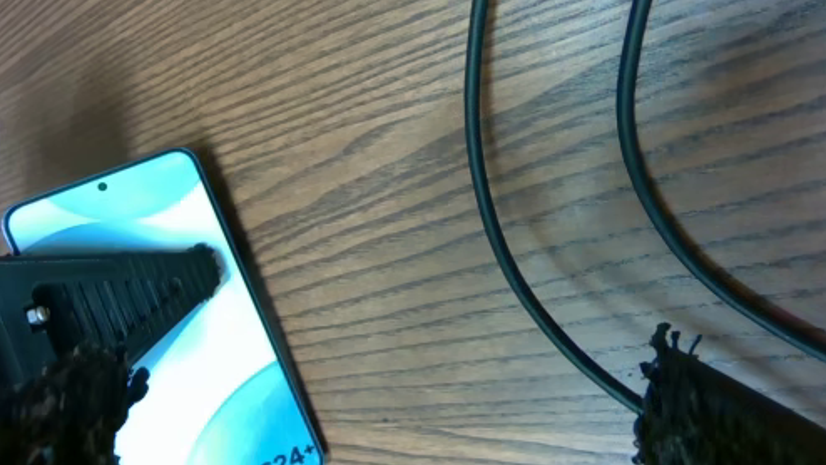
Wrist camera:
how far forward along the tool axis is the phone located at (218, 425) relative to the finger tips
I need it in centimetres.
10.3 centimetres
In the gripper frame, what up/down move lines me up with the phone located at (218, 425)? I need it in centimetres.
Down 13.2 centimetres
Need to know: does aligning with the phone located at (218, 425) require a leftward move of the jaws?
Yes
